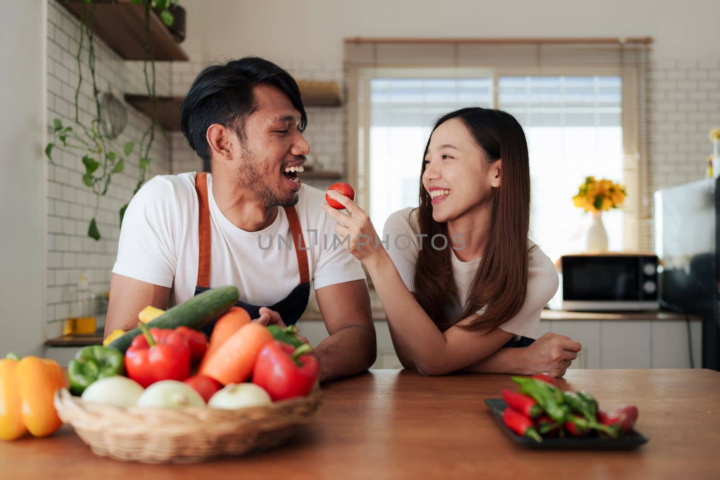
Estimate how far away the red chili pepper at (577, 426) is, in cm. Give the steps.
Edges: (564, 427), (589, 427)
True size ≈ 3.8 cm
Size in the image = 589 − 564 = 25 px
Focal length ≈ 600 px
Distance from the camera = focal length × true size / size in the image = 600 × 3.8 / 25 = 91.2 cm
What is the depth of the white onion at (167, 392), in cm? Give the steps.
Edges: (138, 399), (205, 402)
True size ≈ 9.2 cm
Size in the image = √((205 − 138)² + (402 − 399)²) = 67 px
Distance from the camera = focal length × true size / size in the image = 600 × 9.2 / 67 = 82.4 cm
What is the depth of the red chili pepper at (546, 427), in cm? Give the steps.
Edges: (537, 425), (559, 425)
True size ≈ 3.4 cm
Size in the image = 559 − 537 = 22 px
Distance from the camera = focal length × true size / size in the image = 600 × 3.4 / 22 = 92.7 cm
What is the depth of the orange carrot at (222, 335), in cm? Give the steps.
Edges: (200, 366), (250, 316)
True size ≈ 11.6 cm
Size in the image = √((250 − 200)² + (366 − 316)²) = 71 px
Distance from the camera = focal length × true size / size in the image = 600 × 11.6 / 71 = 98.0 cm
